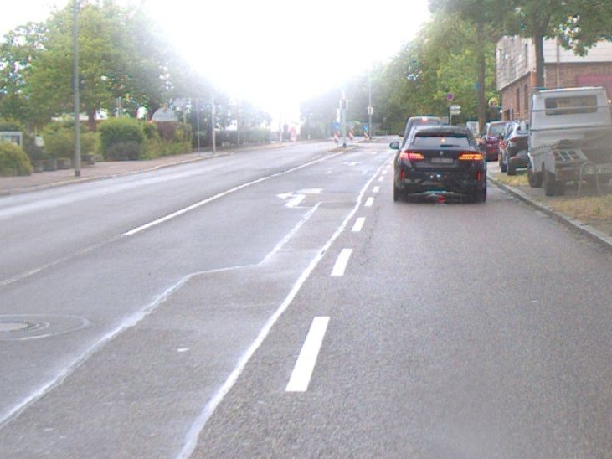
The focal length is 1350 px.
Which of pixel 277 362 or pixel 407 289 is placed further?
pixel 407 289

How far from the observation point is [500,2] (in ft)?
106

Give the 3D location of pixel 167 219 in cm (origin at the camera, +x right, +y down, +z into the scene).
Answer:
(-227, -18, 2308)

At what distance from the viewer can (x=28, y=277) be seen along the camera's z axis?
14.4 m

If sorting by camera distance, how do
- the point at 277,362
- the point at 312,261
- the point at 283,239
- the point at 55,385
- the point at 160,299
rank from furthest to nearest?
the point at 283,239 → the point at 312,261 → the point at 160,299 → the point at 277,362 → the point at 55,385

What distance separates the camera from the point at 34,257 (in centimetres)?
1671

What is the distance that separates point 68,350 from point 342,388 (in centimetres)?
232

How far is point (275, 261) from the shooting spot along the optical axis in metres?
15.6

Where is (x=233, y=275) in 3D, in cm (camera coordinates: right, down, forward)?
(-74, 44, 1427)

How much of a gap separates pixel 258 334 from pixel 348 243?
8.00m

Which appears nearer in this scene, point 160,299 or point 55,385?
point 55,385

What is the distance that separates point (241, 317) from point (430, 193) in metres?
16.1

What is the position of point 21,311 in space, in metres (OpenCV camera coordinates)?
(-2.28, 0.61, 11.49)

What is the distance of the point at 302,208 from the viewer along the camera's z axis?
2554 cm

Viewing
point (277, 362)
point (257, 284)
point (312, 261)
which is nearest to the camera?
point (277, 362)

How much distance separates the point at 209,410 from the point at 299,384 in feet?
2.66

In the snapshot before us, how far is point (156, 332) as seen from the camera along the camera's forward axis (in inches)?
401

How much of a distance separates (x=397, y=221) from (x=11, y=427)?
15.0 metres

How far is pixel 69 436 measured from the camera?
22.6 feet

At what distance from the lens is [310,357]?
29.6 ft

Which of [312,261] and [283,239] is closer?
[312,261]

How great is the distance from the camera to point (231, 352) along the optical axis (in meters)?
9.35

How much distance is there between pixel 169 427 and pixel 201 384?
101 centimetres
